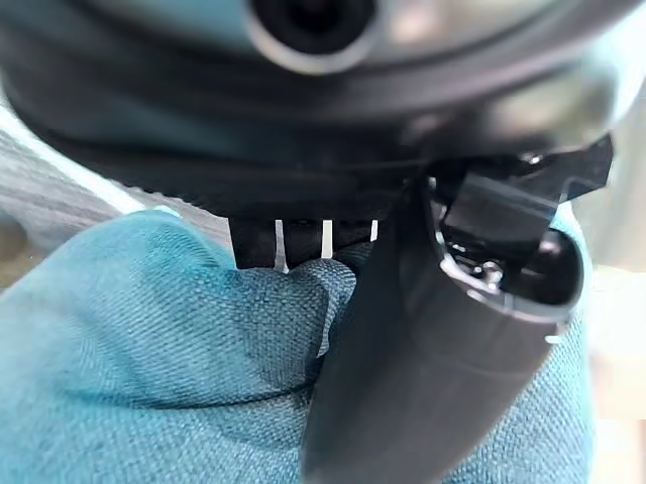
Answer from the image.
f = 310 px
The distance from the camera to the spot at pixel (390, 336) is 81 mm.
In camera coordinates, the spot at pixel (251, 182) has a depth of 78 mm.
Between the spot at pixel (394, 353) and the spot at pixel (251, 182), the distance is 58 mm.
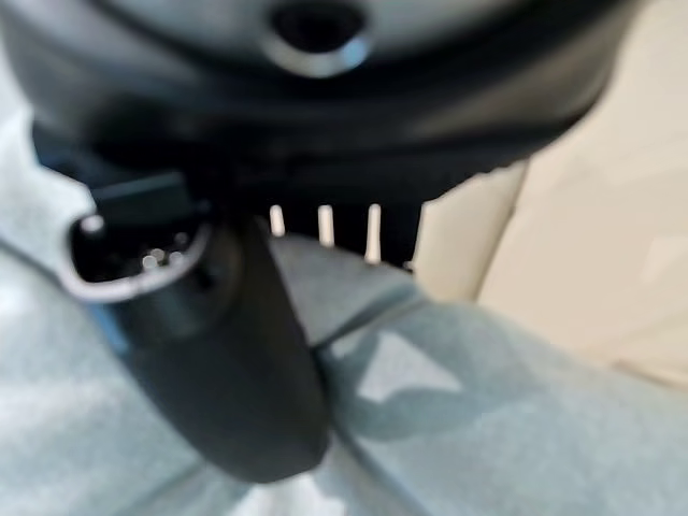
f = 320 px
The distance from the camera to the spot at pixel (431, 129) is 54 mm.
In camera coordinates, the spot at pixel (530, 416) has a depth of 97 mm.
Between the spot at pixel (530, 416) and the spot at pixel (636, 424), the distance is 29 mm.
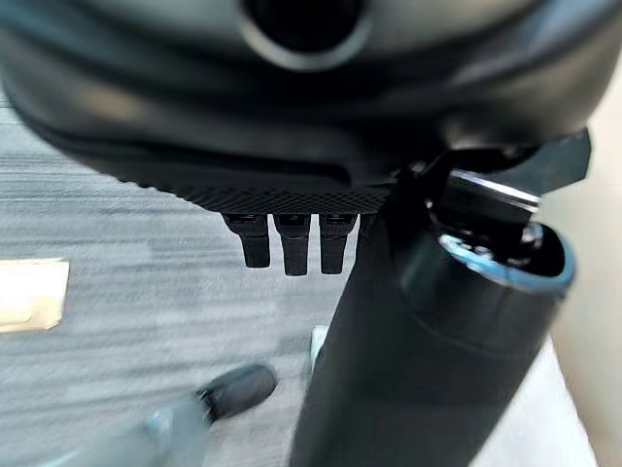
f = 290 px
The distance from the camera to the spot at pixel (605, 77) is 51 mm.
In camera coordinates, the spot at pixel (445, 230) has a depth of 65 mm.
Between the spot at pixel (488, 239) and the spot at pixel (89, 62), the distance is 78 mm.
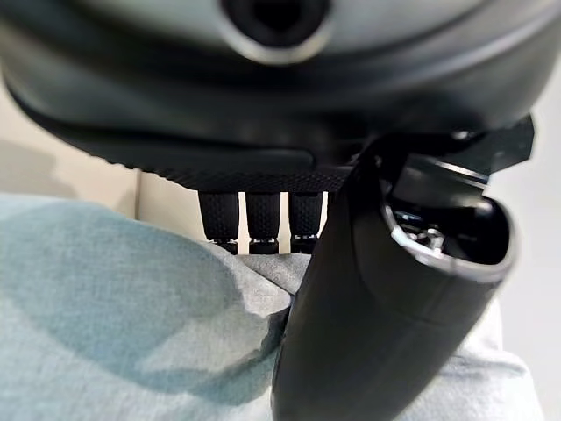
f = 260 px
The distance from the camera to the spot at pixel (350, 385) is 92 mm.
In camera coordinates, the spot at pixel (340, 353) has a depth of 87 mm.
Between the spot at pixel (350, 385) and the spot at pixel (340, 353), the distance is 15 mm.
